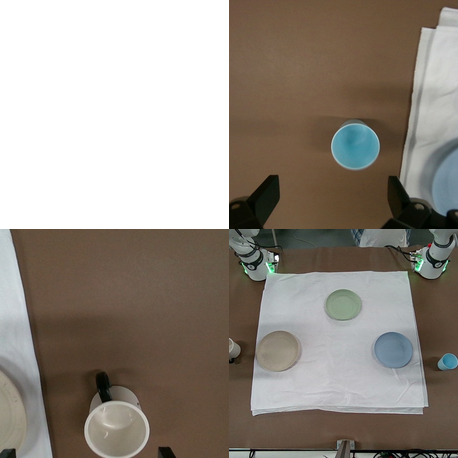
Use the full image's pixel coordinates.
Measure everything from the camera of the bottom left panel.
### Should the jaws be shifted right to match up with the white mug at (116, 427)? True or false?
true

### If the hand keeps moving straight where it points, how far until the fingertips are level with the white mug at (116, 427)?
approx. 10 inches

